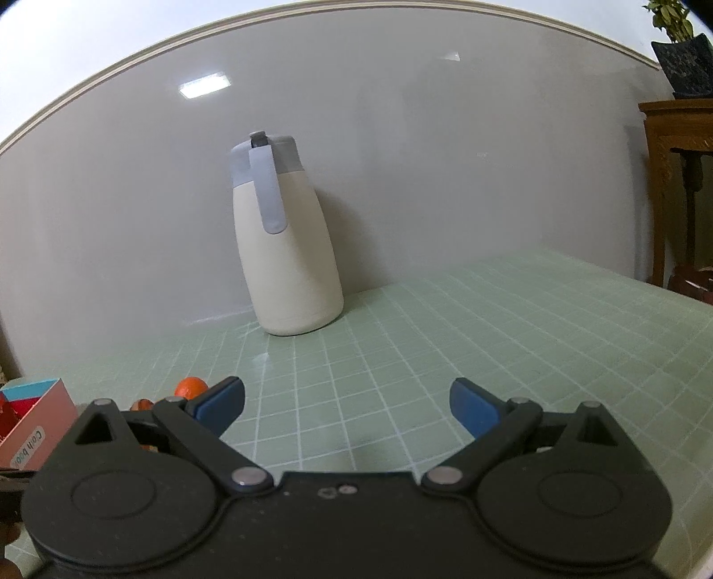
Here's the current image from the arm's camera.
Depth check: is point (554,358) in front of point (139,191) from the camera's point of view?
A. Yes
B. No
A
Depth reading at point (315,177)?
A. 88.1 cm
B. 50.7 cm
B
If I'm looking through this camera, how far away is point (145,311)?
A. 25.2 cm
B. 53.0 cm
B
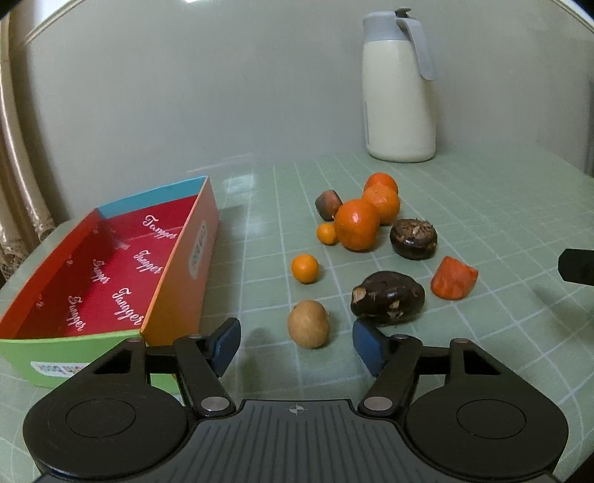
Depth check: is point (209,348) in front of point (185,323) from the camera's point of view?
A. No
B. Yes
B
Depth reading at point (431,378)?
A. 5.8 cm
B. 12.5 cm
B
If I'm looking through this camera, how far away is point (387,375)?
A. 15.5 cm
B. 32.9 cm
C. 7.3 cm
C
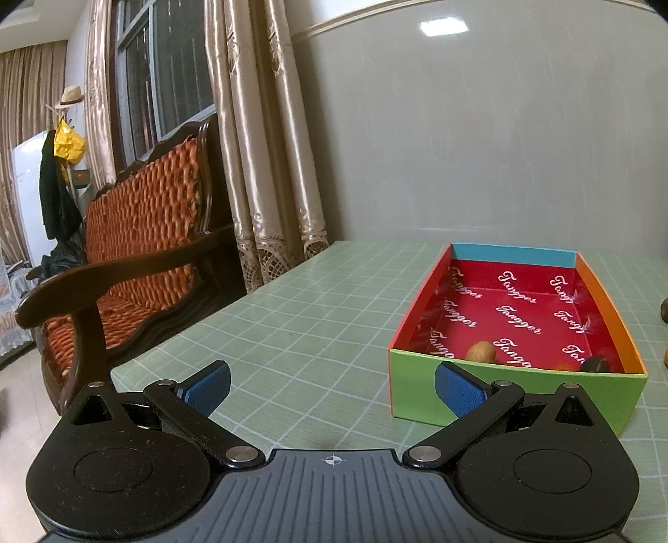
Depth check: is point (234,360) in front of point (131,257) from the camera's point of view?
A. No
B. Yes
B
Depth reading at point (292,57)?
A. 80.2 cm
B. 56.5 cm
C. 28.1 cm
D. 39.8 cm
B
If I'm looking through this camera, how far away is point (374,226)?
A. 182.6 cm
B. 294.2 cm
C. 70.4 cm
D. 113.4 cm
C
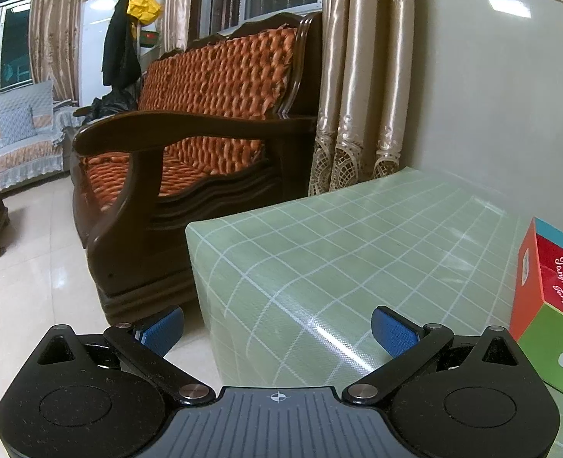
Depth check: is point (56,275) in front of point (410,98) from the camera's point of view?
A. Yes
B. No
B
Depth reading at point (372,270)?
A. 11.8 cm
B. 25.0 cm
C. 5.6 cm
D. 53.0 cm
B
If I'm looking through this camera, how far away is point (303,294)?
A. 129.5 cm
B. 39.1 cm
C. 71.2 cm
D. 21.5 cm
D
